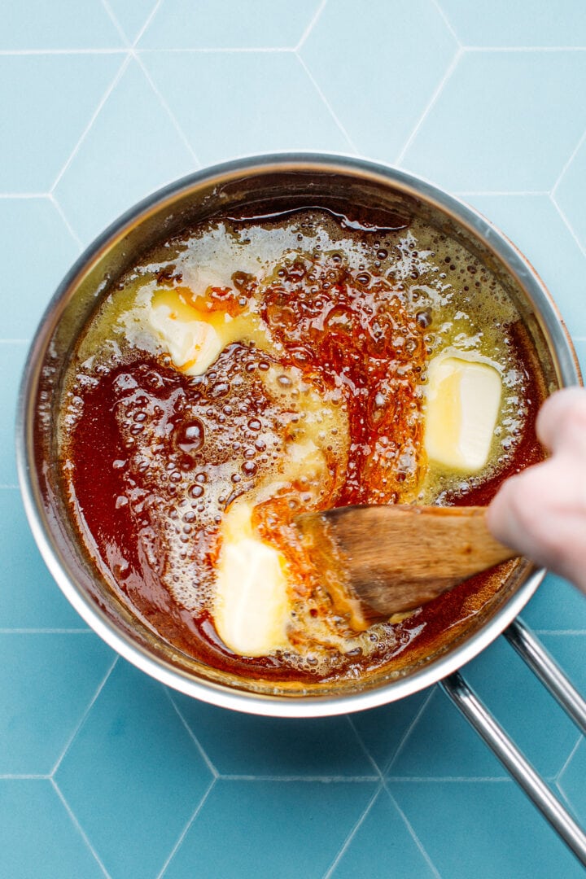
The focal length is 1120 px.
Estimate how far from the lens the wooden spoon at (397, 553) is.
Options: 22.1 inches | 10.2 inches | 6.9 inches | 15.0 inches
15.0 inches
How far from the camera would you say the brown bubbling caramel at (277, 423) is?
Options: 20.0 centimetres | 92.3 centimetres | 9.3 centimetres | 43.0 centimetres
43.0 centimetres
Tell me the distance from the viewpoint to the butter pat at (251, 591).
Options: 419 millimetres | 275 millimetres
419 millimetres
